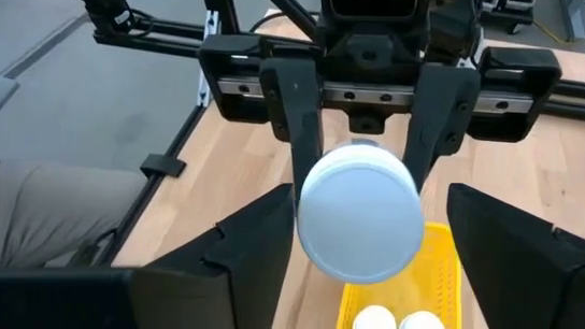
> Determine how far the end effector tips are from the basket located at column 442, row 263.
The fingertips are 0.342 m from the basket located at column 442, row 263.
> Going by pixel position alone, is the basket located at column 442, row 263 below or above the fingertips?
In the photo, the basket located at column 442, row 263 is below the fingertips.
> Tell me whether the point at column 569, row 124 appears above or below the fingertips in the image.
In the image, the point at column 569, row 124 is above the fingertips.
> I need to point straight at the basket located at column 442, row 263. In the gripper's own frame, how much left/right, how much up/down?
The in-plane displacement from the gripper axis to the basket located at column 442, row 263 amounts to 0.114 m right and 0.225 m down.
